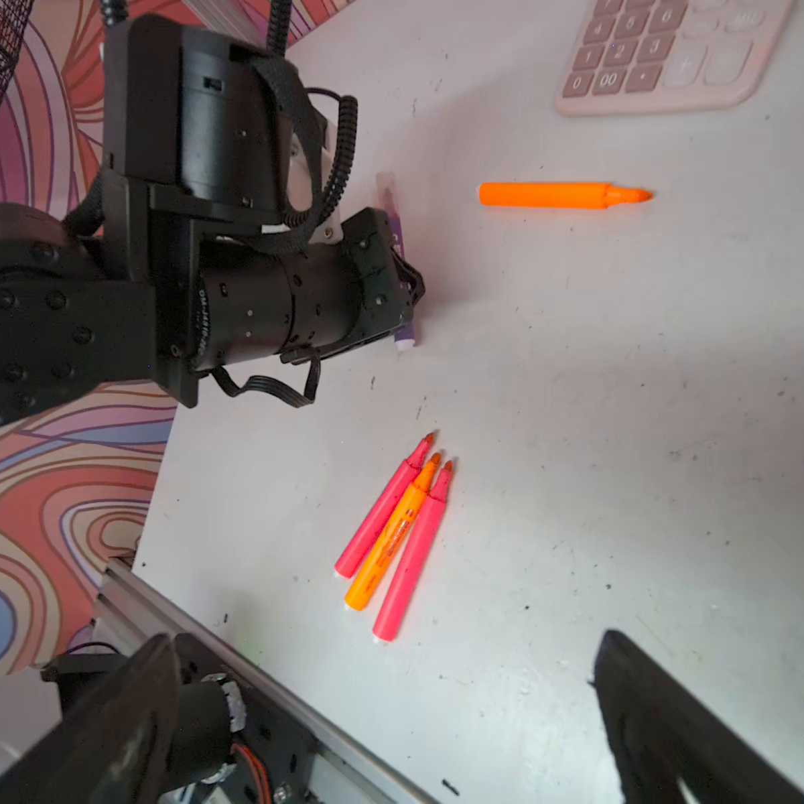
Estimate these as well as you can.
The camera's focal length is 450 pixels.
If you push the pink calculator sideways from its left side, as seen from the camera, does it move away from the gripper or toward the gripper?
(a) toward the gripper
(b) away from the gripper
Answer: b
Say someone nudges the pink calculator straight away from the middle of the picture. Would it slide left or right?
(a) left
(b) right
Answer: b
